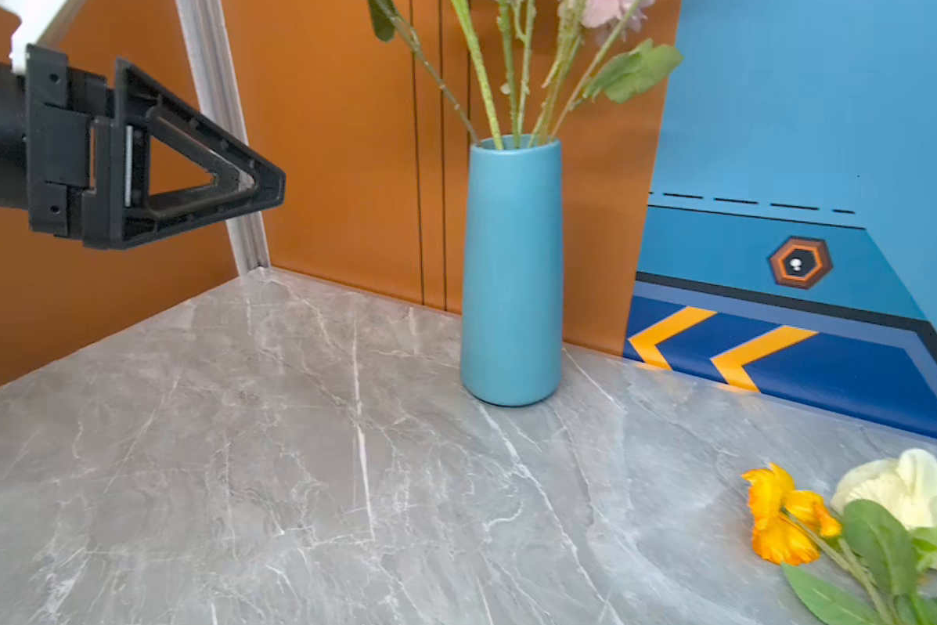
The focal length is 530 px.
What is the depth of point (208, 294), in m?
0.775
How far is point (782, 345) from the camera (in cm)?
50.5
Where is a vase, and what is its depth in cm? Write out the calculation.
Pixel: (513, 214)
Edges: (510, 406), (514, 147)
Apparent span = sqrt((514 - 510)^2 + (406 - 147)^2) = 259 px
True span: about 21.0 cm
Distance = focal length * true span / apparent span = 530 * 21.0 / 259 = 43.0 cm
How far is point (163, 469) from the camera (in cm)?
46.5
